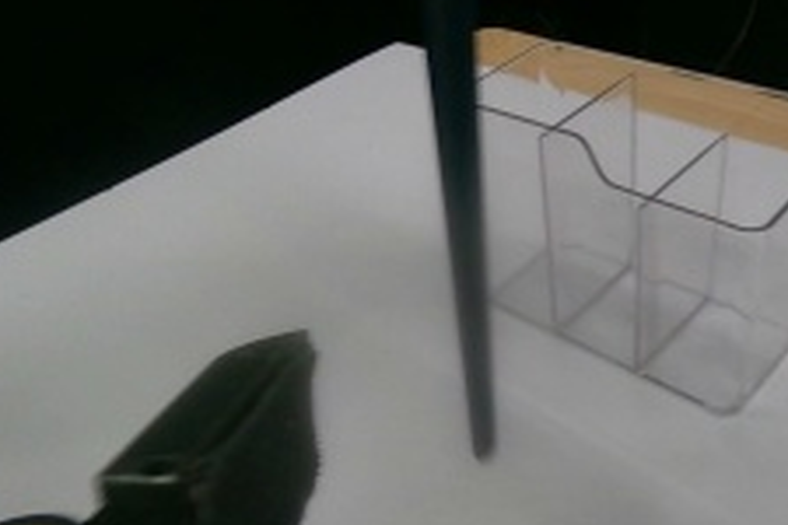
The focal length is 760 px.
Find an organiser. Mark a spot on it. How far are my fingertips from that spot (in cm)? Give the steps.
Where the fingertips would meet: at (552, 394), depth ≈ 11.2 cm
Organiser: at (691, 141), depth ≈ 29.2 cm
Forward = object depth - fingertip depth = 29.2 - 11.2 = 18.0 cm
Right of the fingertips ≈ 6.8 cm
Down from the fingertips ≈ -8.6 cm
Distance = √(forward² + right² + down²) = √(18.0² + 6.8² + (-8.6)²) = 21.1 cm
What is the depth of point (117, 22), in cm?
91.2
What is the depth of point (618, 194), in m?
0.256
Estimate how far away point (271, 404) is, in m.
0.079
